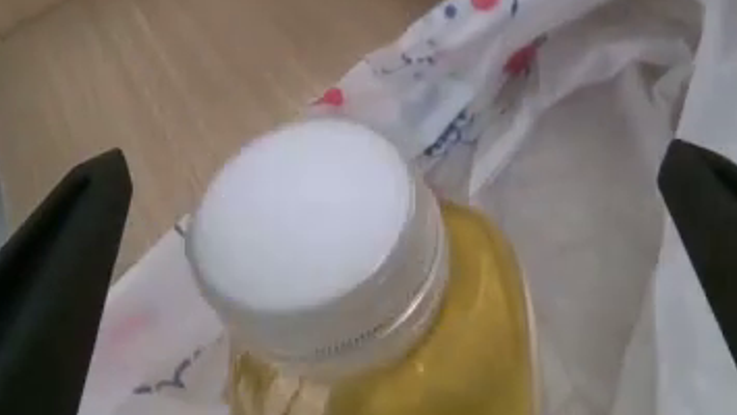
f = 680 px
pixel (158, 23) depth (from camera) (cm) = 46.9
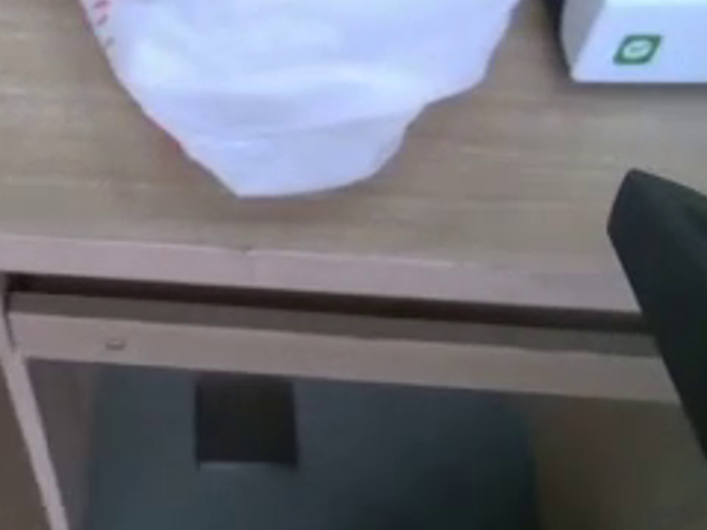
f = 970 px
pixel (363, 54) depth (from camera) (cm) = 36.7
